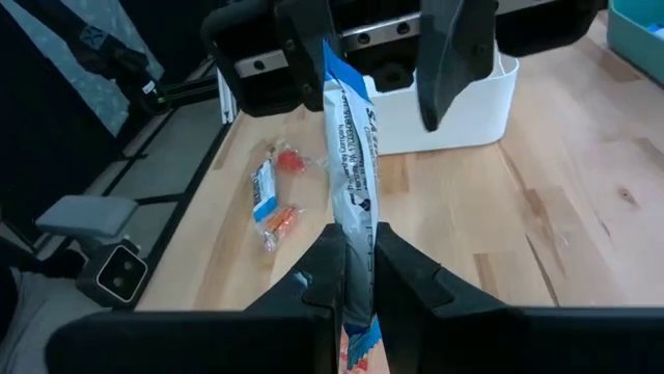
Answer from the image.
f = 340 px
**Quick one: depth of the blue-and-white wrapped mini bar @ (x=351, y=197)? Reply in plain English.**
9.4 centimeters.

**what depth is the point at (x=30, y=27) at
Reply in plain English.**
It's 205.9 centimeters away.

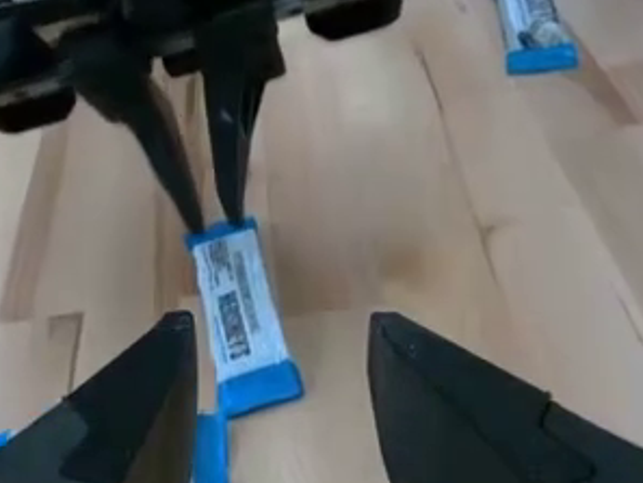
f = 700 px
**Quick one: depth of the point at (x=332, y=187)? Reply in plain English.**
34.1 centimeters.

**what depth is the bar @ (x=247, y=354) at
Reply in plain English.**
It's 27.1 centimeters away.

